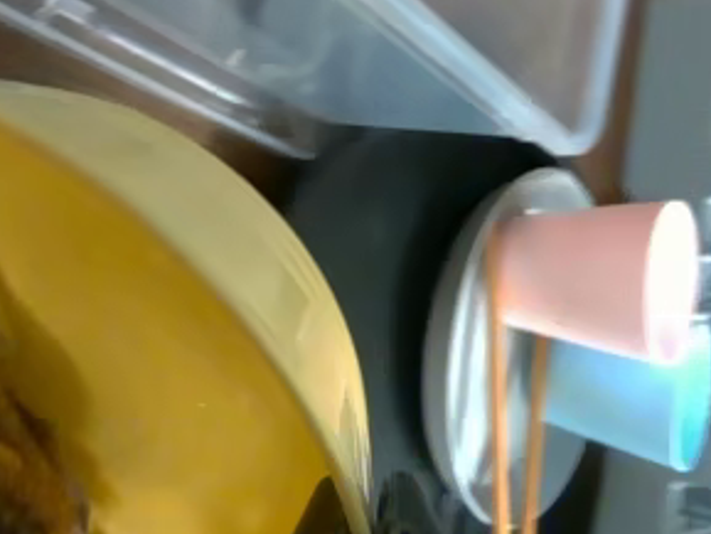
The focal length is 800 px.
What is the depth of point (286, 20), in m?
0.187
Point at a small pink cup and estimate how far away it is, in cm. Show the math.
Location: (601, 267)
Edge pixels: (501, 293), (697, 280)
Size in the image = sqrt((697 - 501)^2 + (293 - 280)^2) = 196 px
True size: about 9.1 cm
Depth = focal length * true size / size in the image = 800 * 9.1 / 196 = 37.1 cm
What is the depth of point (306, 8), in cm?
17.5
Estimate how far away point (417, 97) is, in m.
0.219
